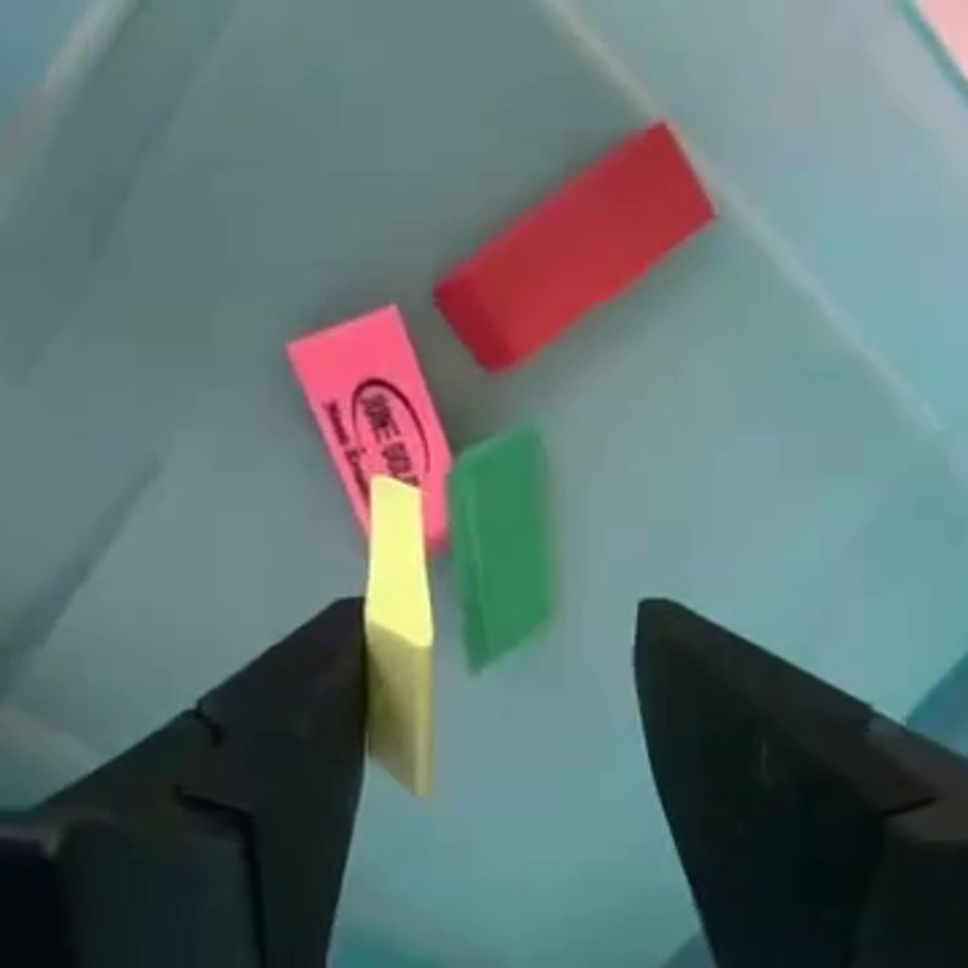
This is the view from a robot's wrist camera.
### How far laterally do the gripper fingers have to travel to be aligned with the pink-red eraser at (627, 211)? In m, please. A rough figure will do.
Right: 0.02 m

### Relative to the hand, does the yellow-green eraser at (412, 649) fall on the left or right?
Left

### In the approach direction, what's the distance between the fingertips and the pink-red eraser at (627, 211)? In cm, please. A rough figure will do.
6 cm

